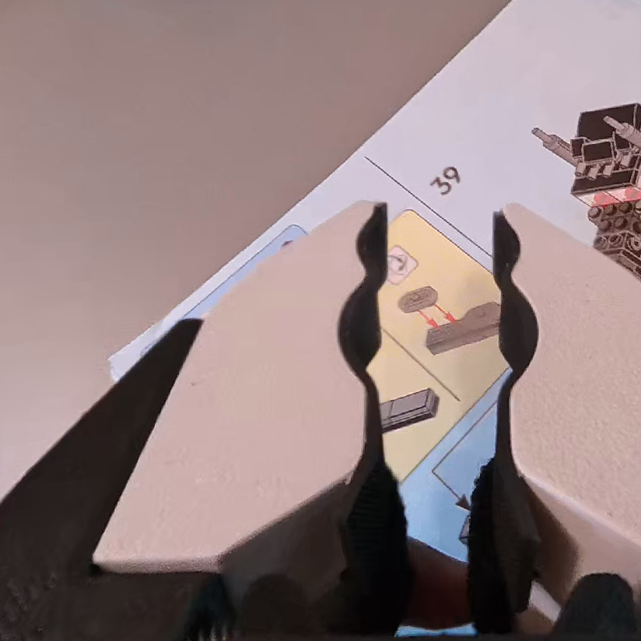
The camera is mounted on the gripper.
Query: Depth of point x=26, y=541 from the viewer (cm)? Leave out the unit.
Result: 7.4
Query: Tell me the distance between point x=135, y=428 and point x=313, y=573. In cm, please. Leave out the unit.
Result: 2.8
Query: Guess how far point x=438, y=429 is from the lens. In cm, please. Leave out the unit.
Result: 15.3
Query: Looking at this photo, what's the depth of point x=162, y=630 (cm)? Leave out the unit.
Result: 6.4
